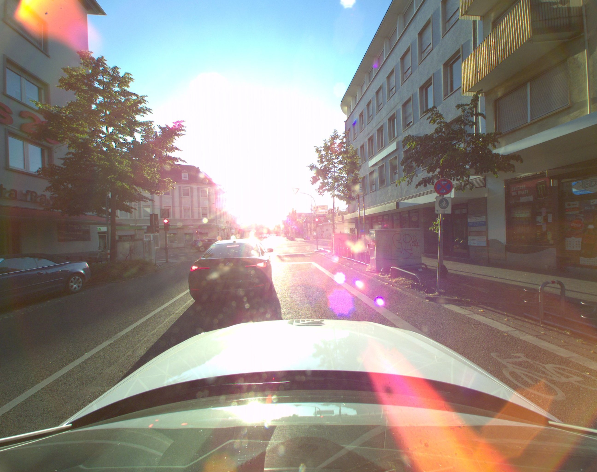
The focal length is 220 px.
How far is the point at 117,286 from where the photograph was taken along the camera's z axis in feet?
25.7

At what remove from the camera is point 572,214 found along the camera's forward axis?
678 centimetres

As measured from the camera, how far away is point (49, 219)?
907 centimetres

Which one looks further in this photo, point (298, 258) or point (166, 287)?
point (298, 258)

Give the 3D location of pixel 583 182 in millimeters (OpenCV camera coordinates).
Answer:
(8114, -1499, 6457)

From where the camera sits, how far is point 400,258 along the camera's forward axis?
9.00 metres

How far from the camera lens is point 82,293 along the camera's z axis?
7080mm

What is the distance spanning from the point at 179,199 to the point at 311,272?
122 feet

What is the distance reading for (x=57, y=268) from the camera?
6607mm

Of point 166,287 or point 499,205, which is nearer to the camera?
point 166,287

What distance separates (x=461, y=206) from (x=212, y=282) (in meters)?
15.0

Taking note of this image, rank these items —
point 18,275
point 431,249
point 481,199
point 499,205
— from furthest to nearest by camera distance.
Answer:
point 431,249, point 481,199, point 499,205, point 18,275

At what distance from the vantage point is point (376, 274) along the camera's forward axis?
7.96 meters

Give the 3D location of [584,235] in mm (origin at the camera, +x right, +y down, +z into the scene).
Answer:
(8202, 35, 6506)

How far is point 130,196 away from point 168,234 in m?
32.8

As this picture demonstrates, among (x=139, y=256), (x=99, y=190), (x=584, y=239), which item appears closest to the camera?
(x=584, y=239)

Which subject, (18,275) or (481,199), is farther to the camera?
(481,199)

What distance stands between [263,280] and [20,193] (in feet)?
42.1

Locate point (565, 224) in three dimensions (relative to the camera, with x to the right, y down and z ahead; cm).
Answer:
(817, -33, 695)

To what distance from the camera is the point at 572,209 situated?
676 centimetres

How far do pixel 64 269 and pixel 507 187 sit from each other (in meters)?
15.3

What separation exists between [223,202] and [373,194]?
126ft

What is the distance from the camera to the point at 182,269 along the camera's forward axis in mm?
11301
